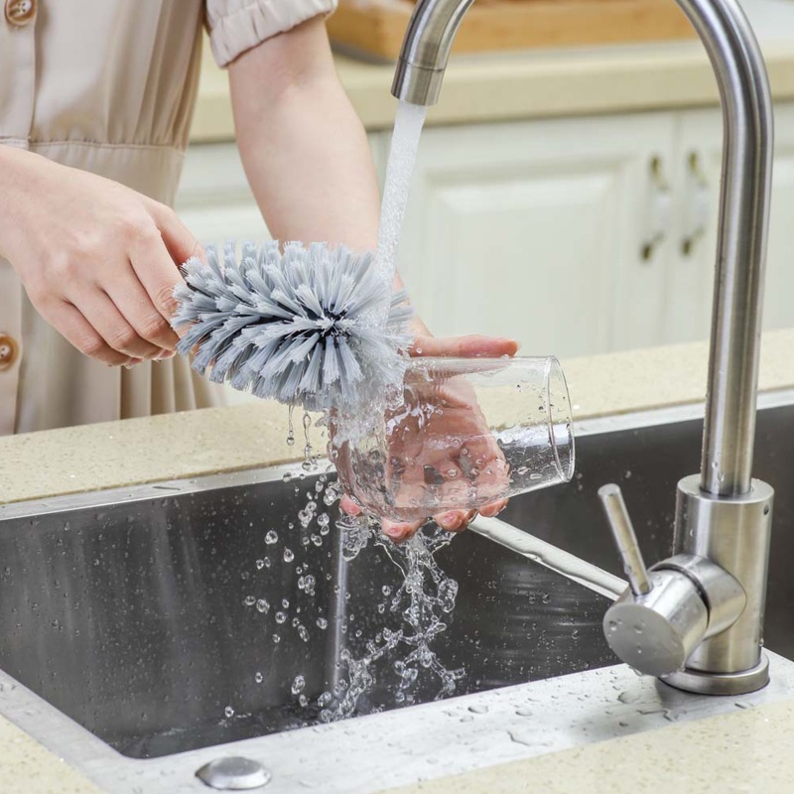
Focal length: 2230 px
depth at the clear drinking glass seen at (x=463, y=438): 1.14 m
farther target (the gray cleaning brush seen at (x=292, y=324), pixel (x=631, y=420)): pixel (x=631, y=420)
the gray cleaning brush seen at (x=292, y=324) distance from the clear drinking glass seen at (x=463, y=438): 0.12 m
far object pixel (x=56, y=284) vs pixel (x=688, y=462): pixel (x=688, y=462)
